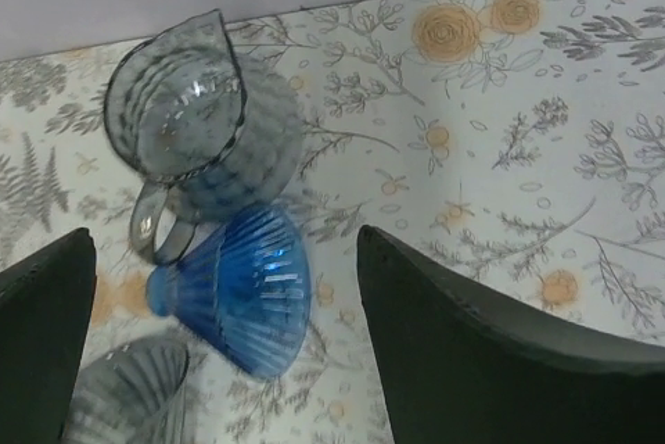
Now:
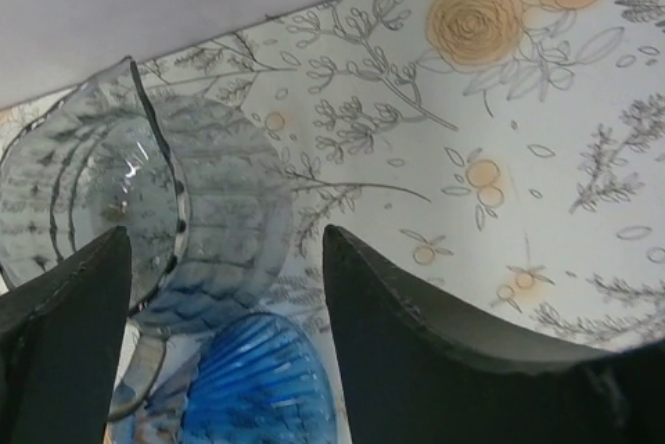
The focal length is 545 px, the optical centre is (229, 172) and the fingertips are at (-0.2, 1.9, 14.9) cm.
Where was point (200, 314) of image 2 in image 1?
[225, 204]
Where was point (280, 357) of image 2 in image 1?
[278, 247]
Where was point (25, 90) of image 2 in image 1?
[103, 36]
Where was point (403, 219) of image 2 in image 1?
[378, 162]
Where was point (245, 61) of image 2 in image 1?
[280, 37]
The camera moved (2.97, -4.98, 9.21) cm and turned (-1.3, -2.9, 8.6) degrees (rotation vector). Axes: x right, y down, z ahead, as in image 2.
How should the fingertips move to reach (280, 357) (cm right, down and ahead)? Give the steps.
Same point in image 1: (278, 247)
Lens distortion: small
Without the rotation = (278, 247) rotated by (1.3, 2.9, -8.6) degrees = (315, 225)
Parallax in y = 225 - 357 = -132 px
Pixels from centre = 225 - 172 = 53 px
Depth = (focal length * move down - pixels from centre * move ahead) / parallax = (545 * (-4.98) - 53 * 9.21) / (-132) = (-2714.1 - 488.13) / (-132) = -3202.23 / (-132) = 24.3 cm
Right of the camera = (x - centre x) * depth / focal length = (280 - 229) * 24.3 / 545 = 2.3 cm
Down from the camera = (y - centre y) * depth / focal length = (357 - 172) * 24.3 / 545 = 8.2 cm
Offset = (right, down, depth) - fingertips = (2.3, 8.2, 24.3) - (-0.2, 1.9, 14.9) = (2.5, 6.3, 9.4) cm
Would closing now pinch that exact spot? no
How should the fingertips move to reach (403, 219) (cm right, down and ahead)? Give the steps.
Same point in image 1: (378, 162)
Lens distortion: small
Without the rotation = (378, 162) rotated by (1.3, 2.9, -8.6) degrees = (404, 125)
Parallax in y = 125 - 219 = -94 px
Pixels from centre = 125 - 172 = -47 px
Depth = (focal length * move down - pixels from centre * move ahead) / parallax = (545 * (-4.98) - (-47) * 9.21) / (-94) = (-2714.1 - (-432.87)) / (-94) = -2281.23 / (-94) = 24.3 cm
Right of the camera = (x - centre x) * depth / focal length = (403 - 229) * 24.3 / 545 = 7.8 cm
Down from the camera = (y - centre y) * depth / focal length = (219 - 172) * 24.3 / 545 = 2.1 cm
Offset = (right, down, depth) - fingertips = (7.8, 2.1, 24.3) - (-0.2, 1.9, 14.9) = (8.0, 0.2, 9.4) cm
Would closing now pinch that exact spot? no
